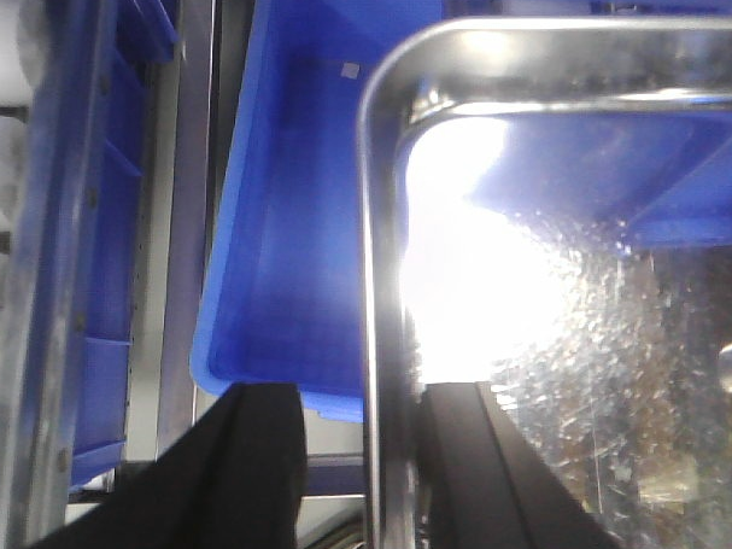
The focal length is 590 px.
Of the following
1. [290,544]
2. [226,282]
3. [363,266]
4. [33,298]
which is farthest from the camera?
[226,282]

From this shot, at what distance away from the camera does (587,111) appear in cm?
15.4

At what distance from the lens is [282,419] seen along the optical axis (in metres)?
0.099

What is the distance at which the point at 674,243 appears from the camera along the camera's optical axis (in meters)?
0.169

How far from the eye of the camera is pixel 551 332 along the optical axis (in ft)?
0.517

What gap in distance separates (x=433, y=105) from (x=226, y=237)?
1.223ft

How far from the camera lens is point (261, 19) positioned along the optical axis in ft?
1.990

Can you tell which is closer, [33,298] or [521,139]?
[521,139]

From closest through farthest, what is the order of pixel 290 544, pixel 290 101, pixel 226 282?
pixel 290 544
pixel 226 282
pixel 290 101

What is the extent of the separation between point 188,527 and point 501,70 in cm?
11.9

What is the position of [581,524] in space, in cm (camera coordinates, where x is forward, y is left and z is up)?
(7.4, -2.6, -3.0)

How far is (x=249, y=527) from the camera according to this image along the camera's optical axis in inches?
2.91

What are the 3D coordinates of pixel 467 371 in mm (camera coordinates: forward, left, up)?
(151, -25, -24)

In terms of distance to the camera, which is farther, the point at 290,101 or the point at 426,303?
the point at 290,101

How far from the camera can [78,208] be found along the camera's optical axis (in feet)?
0.796

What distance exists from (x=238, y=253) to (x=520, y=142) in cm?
44.0

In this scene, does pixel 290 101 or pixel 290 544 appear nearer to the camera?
pixel 290 544

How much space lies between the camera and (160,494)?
0.076 metres

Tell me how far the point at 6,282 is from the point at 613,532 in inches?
8.71

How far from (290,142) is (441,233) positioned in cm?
64.1

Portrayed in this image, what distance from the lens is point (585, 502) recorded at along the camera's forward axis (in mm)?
156

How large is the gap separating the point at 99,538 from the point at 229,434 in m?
0.028

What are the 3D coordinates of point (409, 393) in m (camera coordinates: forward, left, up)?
(0.128, -0.009, -0.025)
